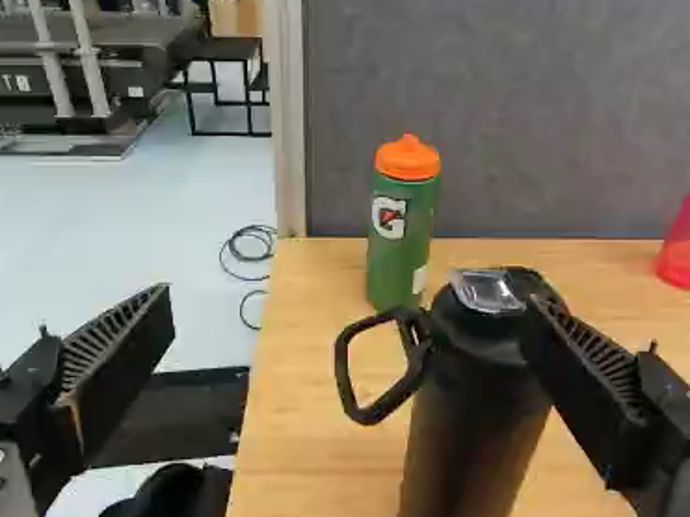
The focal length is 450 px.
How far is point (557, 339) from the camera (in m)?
0.15
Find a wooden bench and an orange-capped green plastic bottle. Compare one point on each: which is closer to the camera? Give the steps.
Wooden bench: at (302, 434), depth ≈ 40.3 cm
Orange-capped green plastic bottle: at (402, 266), depth ≈ 50.2 cm
Depths: 40.3 < 50.2
Answer: wooden bench
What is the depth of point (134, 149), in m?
2.58
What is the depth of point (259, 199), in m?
2.12
